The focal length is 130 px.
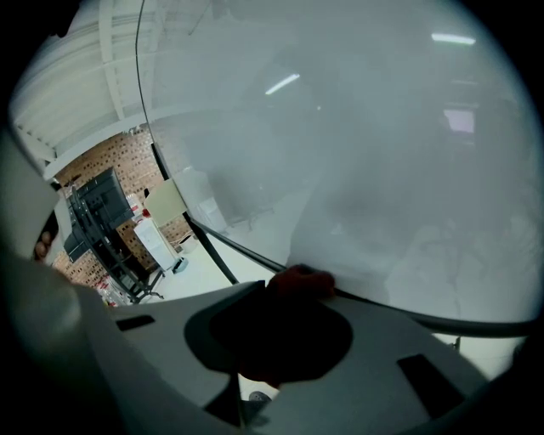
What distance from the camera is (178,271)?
1574 millimetres

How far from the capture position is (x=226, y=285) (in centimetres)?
123.6

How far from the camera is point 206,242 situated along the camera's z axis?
513 mm

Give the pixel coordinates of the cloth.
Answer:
(302, 279)

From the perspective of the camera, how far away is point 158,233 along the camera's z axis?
157.0 cm

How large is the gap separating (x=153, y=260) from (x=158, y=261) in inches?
16.43

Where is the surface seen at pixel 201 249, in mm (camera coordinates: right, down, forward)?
(-1175, 567, 2016)

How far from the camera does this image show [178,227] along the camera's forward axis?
6.997 ft

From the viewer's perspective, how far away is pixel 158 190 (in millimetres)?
288

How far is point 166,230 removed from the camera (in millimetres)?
1978

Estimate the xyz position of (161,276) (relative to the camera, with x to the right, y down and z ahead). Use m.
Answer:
(-1.701, 0.939, 1.530)

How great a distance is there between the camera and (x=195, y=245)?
2144 mm

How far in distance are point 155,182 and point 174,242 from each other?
3.801ft
